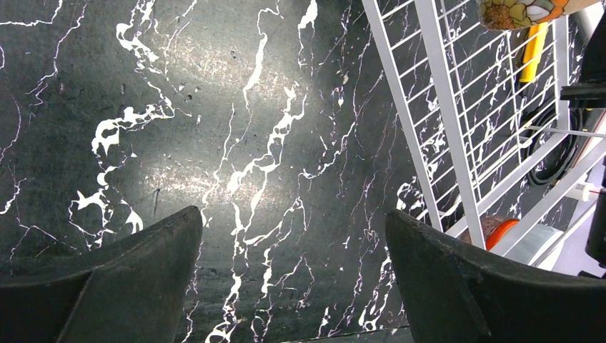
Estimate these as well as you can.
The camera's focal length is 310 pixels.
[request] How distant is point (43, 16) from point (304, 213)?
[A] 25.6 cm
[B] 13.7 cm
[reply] A
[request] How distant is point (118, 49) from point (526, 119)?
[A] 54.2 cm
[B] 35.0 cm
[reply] A
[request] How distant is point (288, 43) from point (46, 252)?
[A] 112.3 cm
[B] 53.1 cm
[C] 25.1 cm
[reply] C
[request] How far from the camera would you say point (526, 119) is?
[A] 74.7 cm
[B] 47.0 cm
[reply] B
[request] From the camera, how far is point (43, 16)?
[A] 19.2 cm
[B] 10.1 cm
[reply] A
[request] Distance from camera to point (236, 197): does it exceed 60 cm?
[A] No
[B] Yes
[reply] A
